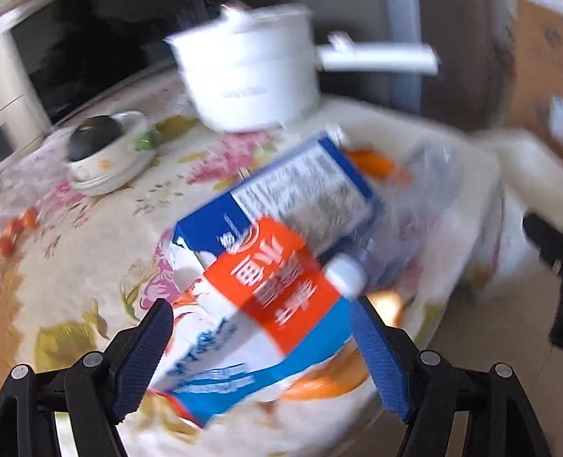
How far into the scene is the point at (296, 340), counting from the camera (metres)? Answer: ~0.168m
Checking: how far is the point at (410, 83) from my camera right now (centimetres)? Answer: ~45.9cm
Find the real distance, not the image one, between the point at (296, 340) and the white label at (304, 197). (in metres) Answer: ~0.117m
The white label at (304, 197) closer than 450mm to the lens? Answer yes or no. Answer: Yes
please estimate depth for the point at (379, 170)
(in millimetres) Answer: ~296mm
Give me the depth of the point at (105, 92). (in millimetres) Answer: ~427mm
